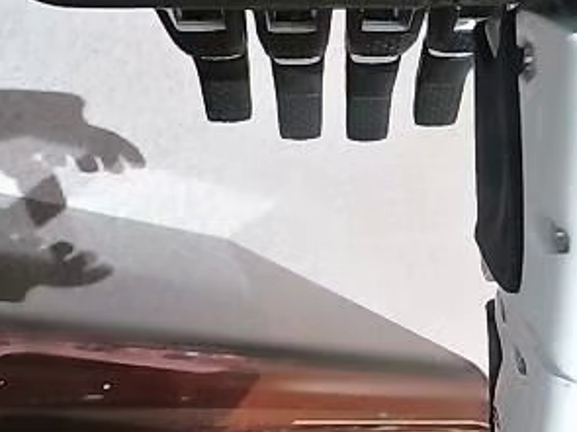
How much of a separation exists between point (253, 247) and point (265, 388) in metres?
0.434

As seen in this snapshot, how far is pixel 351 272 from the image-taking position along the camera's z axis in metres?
0.756

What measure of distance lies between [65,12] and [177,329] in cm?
42.7

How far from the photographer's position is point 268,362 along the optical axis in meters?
0.259

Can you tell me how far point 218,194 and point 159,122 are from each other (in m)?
0.095

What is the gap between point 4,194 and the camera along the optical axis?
55.4 cm

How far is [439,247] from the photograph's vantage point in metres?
0.833

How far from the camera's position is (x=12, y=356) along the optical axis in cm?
20.5

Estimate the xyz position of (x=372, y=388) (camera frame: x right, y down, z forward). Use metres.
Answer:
(0.038, 0.077, 0.285)

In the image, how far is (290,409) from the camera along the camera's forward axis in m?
0.259

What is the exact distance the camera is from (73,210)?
56.9cm

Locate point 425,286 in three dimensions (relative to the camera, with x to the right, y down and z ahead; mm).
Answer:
(179, 92, 820)

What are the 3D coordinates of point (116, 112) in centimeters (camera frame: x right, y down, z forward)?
(-16.1, -9.8, 60.4)

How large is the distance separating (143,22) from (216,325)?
0.432m

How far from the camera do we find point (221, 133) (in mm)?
662

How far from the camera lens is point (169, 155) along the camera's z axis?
633 millimetres

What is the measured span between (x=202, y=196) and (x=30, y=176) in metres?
0.161
